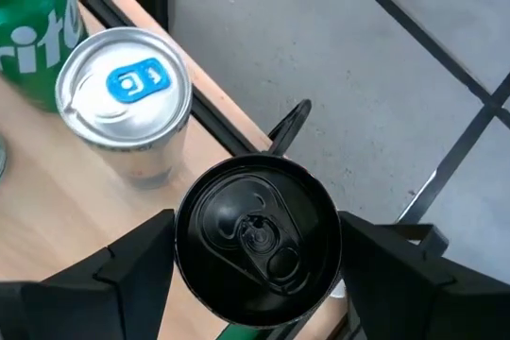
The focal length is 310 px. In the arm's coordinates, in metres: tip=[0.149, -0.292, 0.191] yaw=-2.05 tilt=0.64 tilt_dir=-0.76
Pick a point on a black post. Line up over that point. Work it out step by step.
Black post: at (290, 124)
Going straight down, the gripper lands at: (256, 224)
Offset right in the image ≈ 0.080 m
Offset up in the image ≈ 0.107 m
Image right, in the arm's axes = (cos(yaw), sin(yaw)) = (cos(-2.05), sin(-2.05)) = (-0.461, -0.887)
Image up, in the arm's axes = (-sin(yaw), cos(yaw)) = (0.887, -0.461)
Move = offset right × image right + offset up × image up = 0.080 × (-0.461, -0.887) + 0.107 × (0.887, -0.461) = (0.058, -0.120) m
Target = tip + move = (0.149, -0.292) + (0.058, -0.120) = (0.207, -0.412) m
Distance to move = √(0.058² + (-0.120)²) = 0.133 m
Lined up already (within 0.02 m)? 0.133 ≥ 0.02, so no
